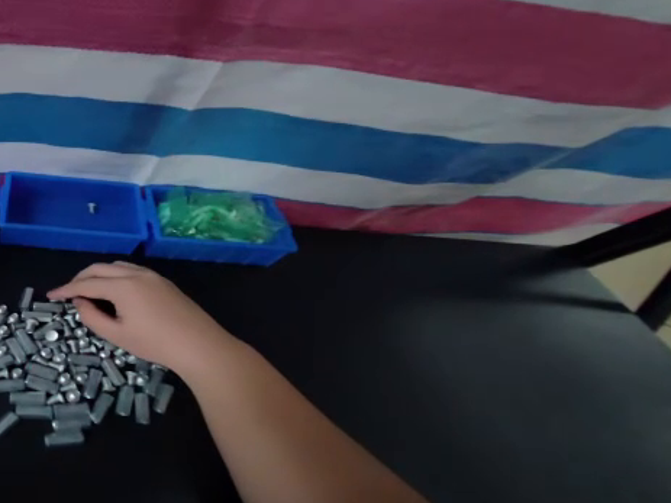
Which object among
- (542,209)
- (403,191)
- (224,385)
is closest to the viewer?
(224,385)

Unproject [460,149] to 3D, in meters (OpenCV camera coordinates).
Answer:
(0.102, -0.126, 0.556)

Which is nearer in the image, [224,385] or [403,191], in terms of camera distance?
[224,385]

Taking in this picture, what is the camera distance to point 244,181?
0.52m

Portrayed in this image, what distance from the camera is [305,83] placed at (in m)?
0.40

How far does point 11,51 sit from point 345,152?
337 millimetres

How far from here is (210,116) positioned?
400 mm

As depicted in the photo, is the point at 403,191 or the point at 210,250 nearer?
the point at 210,250

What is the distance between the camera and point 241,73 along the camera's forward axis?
364 millimetres

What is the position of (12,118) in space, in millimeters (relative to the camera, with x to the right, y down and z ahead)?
(-232, -147, 312)

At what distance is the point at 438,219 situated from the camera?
29.54 inches

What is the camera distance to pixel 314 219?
0.63 meters

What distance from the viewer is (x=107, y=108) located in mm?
345

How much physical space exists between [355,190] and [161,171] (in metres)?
0.21

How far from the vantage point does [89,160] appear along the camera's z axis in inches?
15.75

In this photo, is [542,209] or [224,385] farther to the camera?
[542,209]

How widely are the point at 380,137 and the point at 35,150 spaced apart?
314 mm

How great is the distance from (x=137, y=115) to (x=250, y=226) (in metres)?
0.19

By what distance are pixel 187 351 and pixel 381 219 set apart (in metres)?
0.40

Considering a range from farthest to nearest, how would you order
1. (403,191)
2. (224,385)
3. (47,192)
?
(403,191)
(47,192)
(224,385)

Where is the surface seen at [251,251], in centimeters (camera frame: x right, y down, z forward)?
(-6.9, 0.3, 50.5)

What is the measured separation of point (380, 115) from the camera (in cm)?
46.3

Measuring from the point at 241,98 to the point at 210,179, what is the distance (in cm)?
13.6
